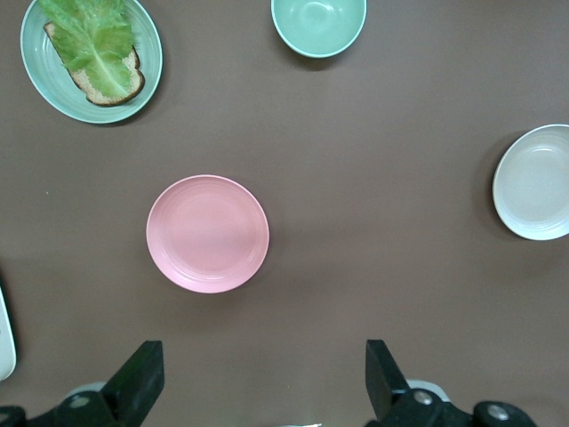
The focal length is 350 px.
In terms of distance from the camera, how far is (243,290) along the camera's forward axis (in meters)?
0.607

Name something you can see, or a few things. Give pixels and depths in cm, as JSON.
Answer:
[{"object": "beige plate", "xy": [536, 182], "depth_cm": 59.3}, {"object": "pink plate", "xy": [206, 233], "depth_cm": 58.3}]

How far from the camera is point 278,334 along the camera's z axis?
0.626 meters

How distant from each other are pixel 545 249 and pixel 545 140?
0.199 metres

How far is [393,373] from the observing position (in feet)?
0.391

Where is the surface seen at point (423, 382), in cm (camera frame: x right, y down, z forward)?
(25.6, 30.9, 64.2)

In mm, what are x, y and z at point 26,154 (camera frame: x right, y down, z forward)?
(-416, -100, 543)

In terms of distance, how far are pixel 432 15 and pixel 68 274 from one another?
2.408 ft

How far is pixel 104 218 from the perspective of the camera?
22.44 inches

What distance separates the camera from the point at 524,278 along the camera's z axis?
0.632m

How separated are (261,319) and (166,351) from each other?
0.600 feet

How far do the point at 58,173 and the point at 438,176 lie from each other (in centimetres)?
63.0

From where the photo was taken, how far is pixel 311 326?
2.056 feet

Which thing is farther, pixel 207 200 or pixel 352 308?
pixel 352 308

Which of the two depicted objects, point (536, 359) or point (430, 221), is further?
point (536, 359)

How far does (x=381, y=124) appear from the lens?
0.565m

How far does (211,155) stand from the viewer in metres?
0.561

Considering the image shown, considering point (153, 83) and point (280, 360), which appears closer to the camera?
point (153, 83)
